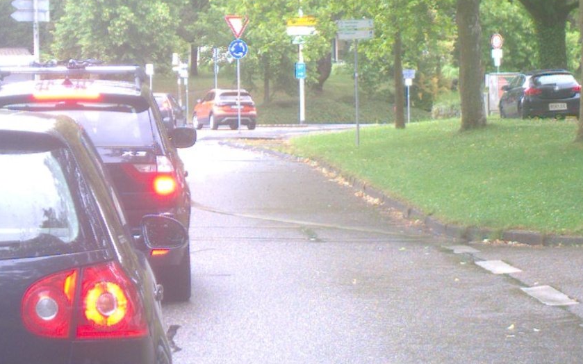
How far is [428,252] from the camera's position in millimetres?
23488

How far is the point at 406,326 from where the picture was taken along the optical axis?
15912 millimetres

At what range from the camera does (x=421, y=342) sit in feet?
49.4

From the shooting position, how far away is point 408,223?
28271 mm

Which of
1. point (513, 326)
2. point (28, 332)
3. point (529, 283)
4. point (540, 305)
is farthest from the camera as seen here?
point (529, 283)

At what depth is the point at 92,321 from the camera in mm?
6936

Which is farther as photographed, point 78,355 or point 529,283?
point 529,283

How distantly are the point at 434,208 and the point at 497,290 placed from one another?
36.8ft

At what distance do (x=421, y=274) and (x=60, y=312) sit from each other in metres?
13.7

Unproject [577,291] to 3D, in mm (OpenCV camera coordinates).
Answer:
(2173, 825, 18327)

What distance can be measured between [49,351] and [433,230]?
811 inches

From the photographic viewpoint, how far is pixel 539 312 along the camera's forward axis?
16.8 m

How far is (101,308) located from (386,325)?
911 centimetres

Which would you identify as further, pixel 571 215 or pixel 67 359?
pixel 571 215

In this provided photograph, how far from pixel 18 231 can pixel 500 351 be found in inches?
316

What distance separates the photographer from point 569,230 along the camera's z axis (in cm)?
2430

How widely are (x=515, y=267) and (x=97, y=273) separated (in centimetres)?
1459

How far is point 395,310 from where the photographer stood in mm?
16985

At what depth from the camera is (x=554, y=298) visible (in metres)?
18.0

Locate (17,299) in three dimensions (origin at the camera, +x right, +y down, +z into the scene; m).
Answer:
(-0.77, 0.33, 6.63)

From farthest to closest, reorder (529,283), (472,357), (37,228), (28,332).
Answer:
(529,283)
(472,357)
(37,228)
(28,332)

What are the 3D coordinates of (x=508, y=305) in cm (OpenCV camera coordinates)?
(156, 89, 1739)

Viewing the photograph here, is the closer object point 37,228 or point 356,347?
point 37,228
